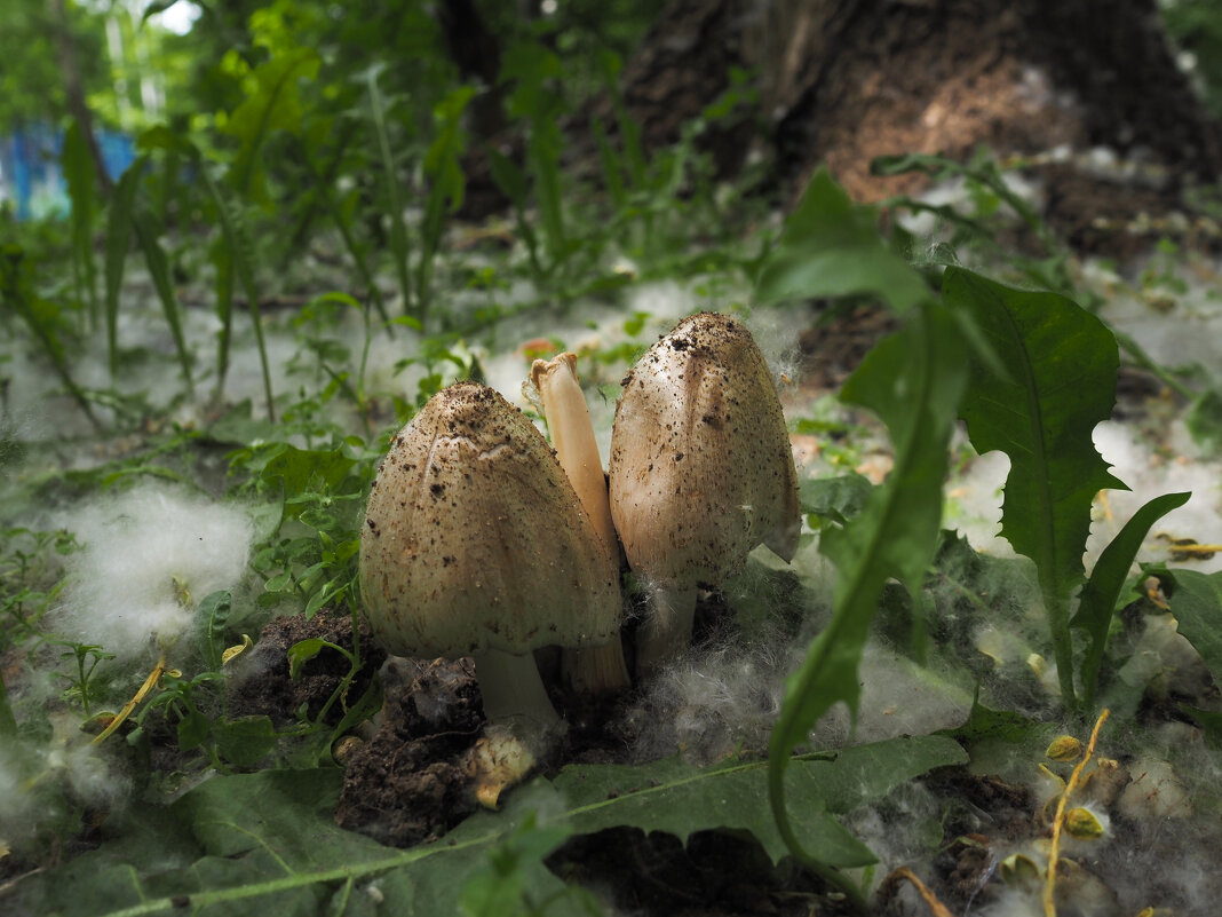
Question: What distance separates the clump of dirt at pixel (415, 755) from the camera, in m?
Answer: Estimated at 0.207 m.

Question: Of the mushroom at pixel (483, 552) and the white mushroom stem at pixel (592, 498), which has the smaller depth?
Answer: The mushroom is nearer.

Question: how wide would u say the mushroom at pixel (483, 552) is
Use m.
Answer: Something like 0.046 m.

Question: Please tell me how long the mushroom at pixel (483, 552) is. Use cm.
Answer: Best guess, 7.0 cm.

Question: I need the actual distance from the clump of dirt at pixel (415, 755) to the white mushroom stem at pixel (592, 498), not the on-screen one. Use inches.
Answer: Roughly 2.6 in in a straight line.

